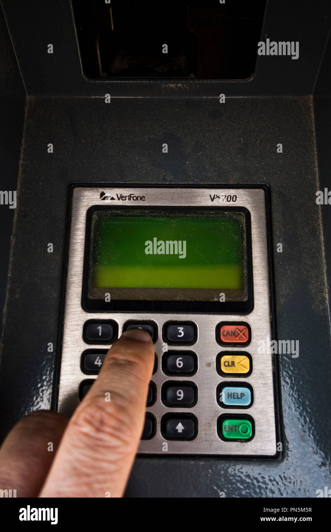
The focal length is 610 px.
the metal faceplate seen at (202, 322) observed depth (centimetres):
31
the arrow up key seen at (179, 426) camera depth (centimetres):
30
the display screen bezel seen at (166, 304) depth (from camera) (centimetres):
31
the green lcd screen seen at (168, 255) z distance from camera (centimetres):
31
the atm keypad seen at (184, 369) distance to camera (centimetres):
30
